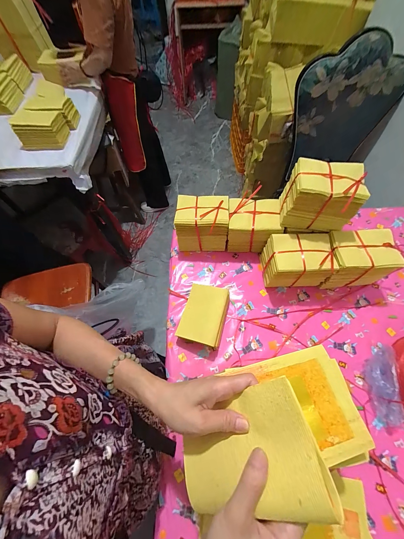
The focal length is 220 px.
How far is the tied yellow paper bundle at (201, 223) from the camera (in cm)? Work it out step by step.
Edges: (200, 196), (200, 252)
Real span: about 18.5 cm
Span in pixels = 252 - 196 = 56 px
Distance from the camera = focal length * real span / span in pixels = 220 * 18.5 / 56 = 72.7 cm
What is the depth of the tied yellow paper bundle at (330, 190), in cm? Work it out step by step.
Edges: (281, 194), (369, 194)
Real span: about 24.0 cm
Span in pixels = 369 - 281 = 88 px
Distance from the camera = focal length * real span / span in pixels = 220 * 24.0 / 88 = 60.0 cm
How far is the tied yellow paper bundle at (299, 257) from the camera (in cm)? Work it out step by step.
Edges: (260, 262), (337, 262)
Real span: about 23.3 cm
Span in pixels = 337 - 260 = 77 px
Distance from the camera = focal length * real span / span in pixels = 220 * 23.3 / 77 = 66.6 cm
